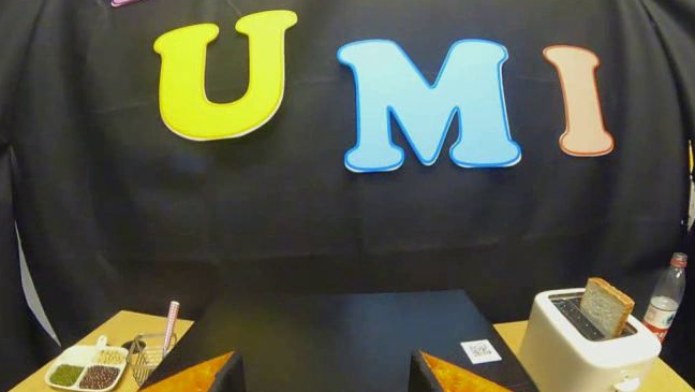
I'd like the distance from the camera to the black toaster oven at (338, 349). Estimated at 281 mm.
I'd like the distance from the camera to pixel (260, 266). Estimated at 653 mm.
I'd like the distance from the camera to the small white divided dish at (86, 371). Estimated at 356 mm.
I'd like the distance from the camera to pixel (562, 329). Estimated at 318 mm.
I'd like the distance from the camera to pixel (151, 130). Estimated at 628 mm.
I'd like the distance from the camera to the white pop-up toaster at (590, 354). Estimated at 253 mm.
